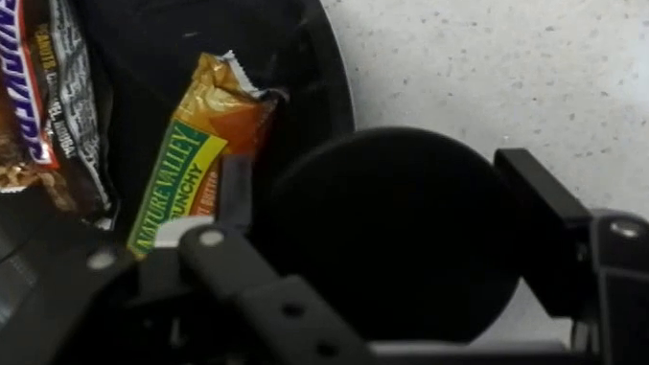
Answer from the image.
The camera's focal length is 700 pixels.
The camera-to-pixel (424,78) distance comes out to 30.5cm.
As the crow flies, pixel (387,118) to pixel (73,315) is 22.8cm.
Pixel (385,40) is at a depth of 29.8cm.
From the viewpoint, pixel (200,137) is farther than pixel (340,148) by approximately 13.7cm.
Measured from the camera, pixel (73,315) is 10.0cm away.
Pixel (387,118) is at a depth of 31.3cm.
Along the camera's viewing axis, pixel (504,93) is 30.7cm out.
